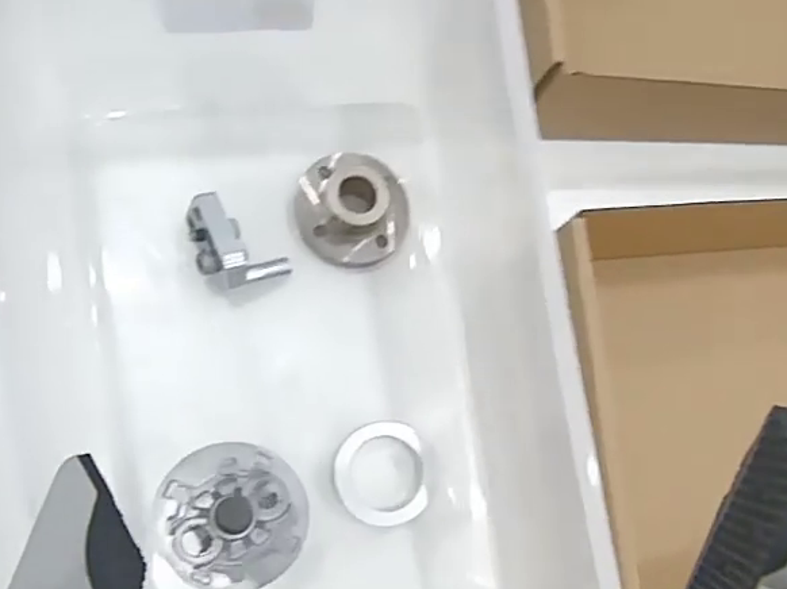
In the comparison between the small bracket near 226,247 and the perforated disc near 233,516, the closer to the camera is the perforated disc.
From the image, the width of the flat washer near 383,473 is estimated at 43 mm.
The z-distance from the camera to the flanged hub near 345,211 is 301 mm.
